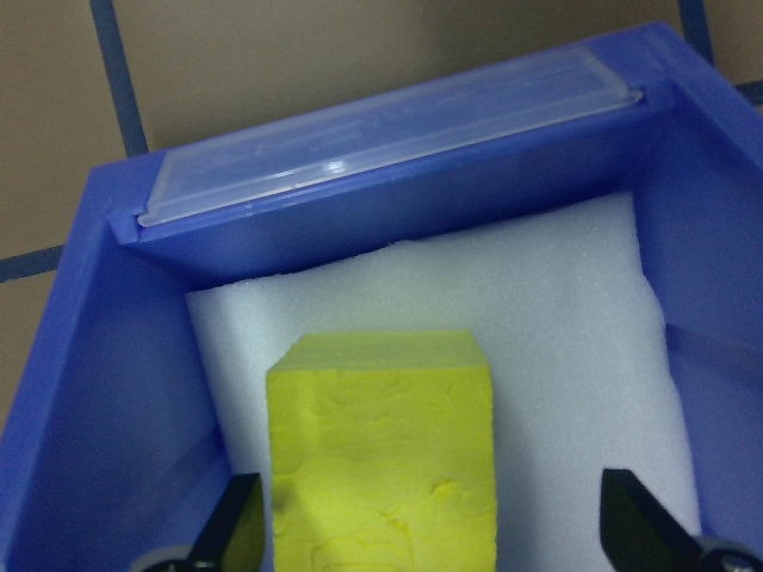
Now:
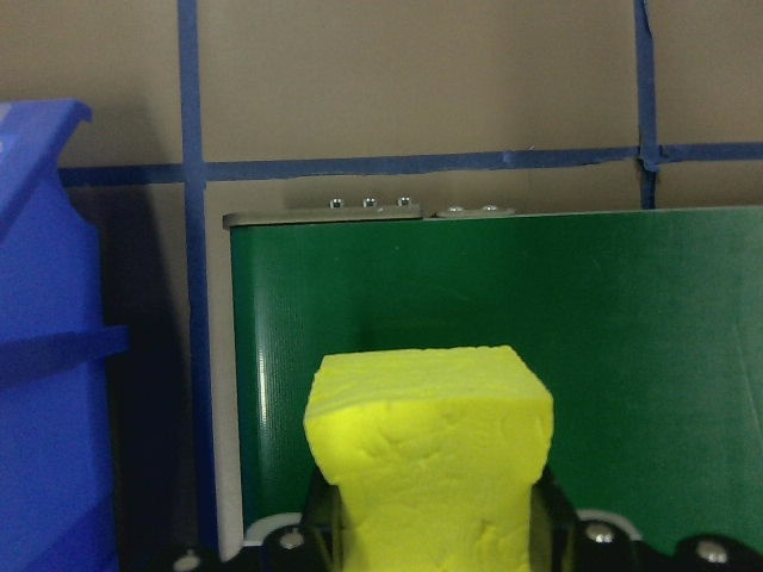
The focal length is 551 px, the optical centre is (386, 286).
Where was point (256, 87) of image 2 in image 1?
out of view
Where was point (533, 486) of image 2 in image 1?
on the gripper
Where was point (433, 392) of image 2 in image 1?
moved
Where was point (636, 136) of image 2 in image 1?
out of view
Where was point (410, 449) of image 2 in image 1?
moved
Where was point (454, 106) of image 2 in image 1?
out of view
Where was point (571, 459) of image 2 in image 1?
out of view
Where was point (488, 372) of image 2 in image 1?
moved
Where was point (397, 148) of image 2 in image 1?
out of view
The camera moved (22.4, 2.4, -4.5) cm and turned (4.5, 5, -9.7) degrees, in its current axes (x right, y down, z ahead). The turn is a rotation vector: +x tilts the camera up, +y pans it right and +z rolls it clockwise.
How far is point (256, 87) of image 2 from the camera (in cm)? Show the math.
In image 1: out of view, so can't triangulate
Depth ≈ 28.8 cm
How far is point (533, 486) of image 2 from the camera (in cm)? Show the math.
In image 1: it moves with the camera, so can't triangulate
Depth ≈ 13.2 cm
